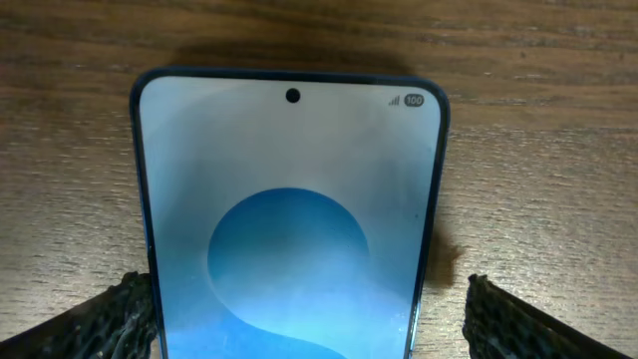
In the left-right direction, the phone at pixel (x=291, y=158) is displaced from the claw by 0.6 cm left.
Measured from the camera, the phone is 7.8 cm away.
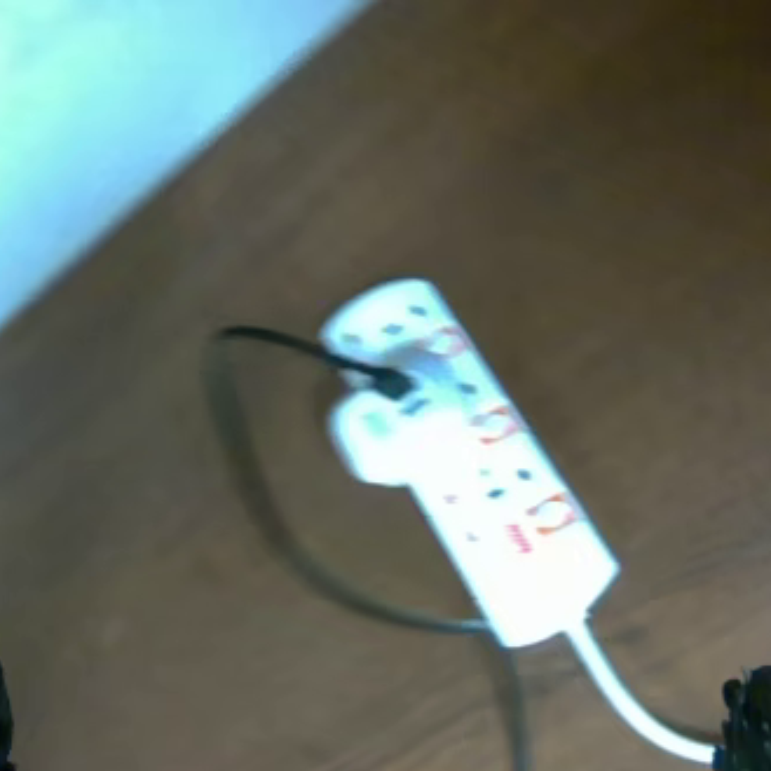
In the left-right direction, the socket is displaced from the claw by 3.0 cm right.
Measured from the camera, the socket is 38.9 cm away.
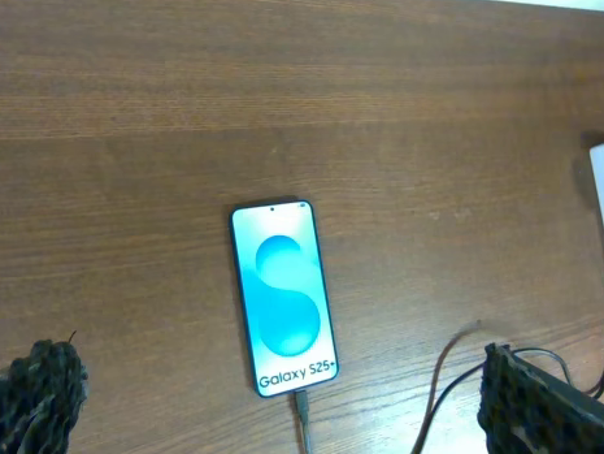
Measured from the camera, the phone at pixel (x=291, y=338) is 35.7 cm away.
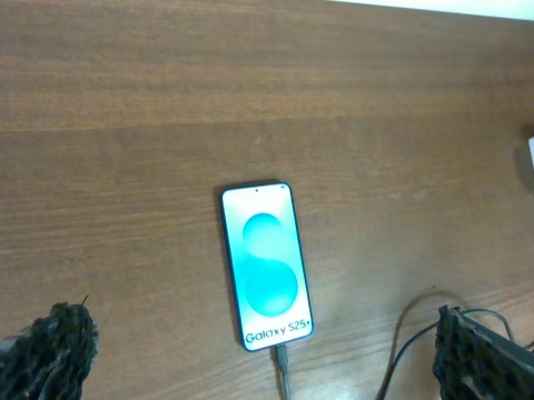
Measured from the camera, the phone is 36.0 cm away.
